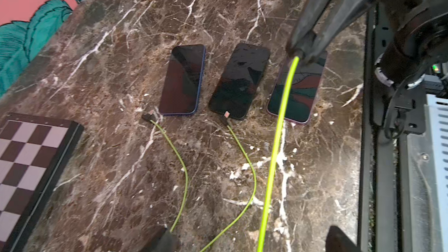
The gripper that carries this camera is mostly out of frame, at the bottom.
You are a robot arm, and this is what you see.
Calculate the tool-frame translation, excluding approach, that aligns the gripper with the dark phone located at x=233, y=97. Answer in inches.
It's 1.0 inches to the left and 2.1 inches down.
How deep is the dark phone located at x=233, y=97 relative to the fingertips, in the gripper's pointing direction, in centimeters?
Approx. 28.7 centimeters.
